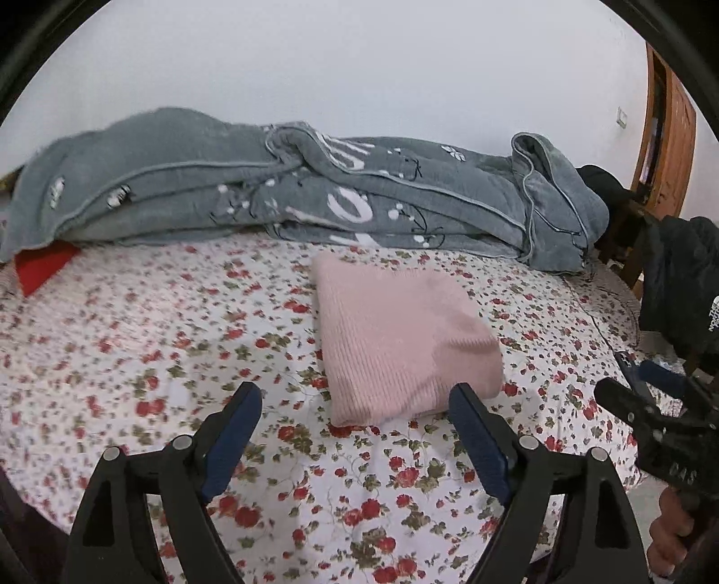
Along the viewing direction, how far away is the surface at (x=388, y=538)? Use inches. Around 7.3 inches
From where this photo was taken, how far away is the surface at (x=520, y=129)? Use inches. Around 27.2 inches
Can you tell how far the surface at (x=515, y=335) is from the camera? Use inches. Around 15.2 inches
What depth would a depth sensor at the camera report for the surface at (x=487, y=138)? Use inches. Around 28.5 inches
What depth does the camera see the surface at (x=262, y=295) at? Use inches. Around 16.5 inches
Depth reading at the surface at (x=148, y=157)? Use inches. Around 15.1 inches
please estimate depth for the surface at (x=369, y=232)
Use inches. Around 22.2 inches
